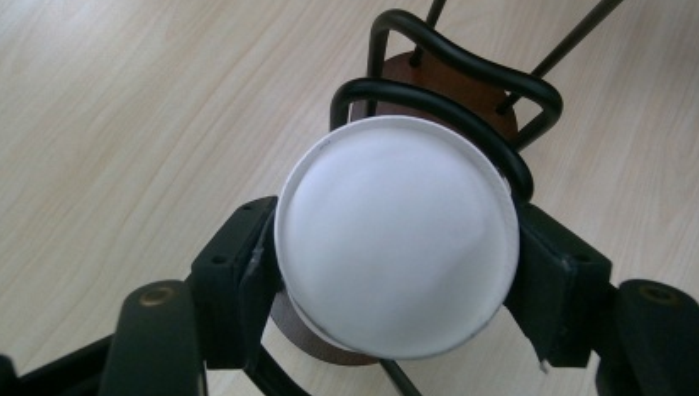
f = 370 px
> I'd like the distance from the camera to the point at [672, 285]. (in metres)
roughly 0.227 metres
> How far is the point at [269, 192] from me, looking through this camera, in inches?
roughly 8.9 inches
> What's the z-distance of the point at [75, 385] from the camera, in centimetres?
roughly 6.1 centimetres
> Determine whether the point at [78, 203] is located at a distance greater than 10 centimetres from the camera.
yes
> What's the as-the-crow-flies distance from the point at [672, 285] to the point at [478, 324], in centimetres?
roughly 23.6 centimetres
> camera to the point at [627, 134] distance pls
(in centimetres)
roughly 25.0 centimetres
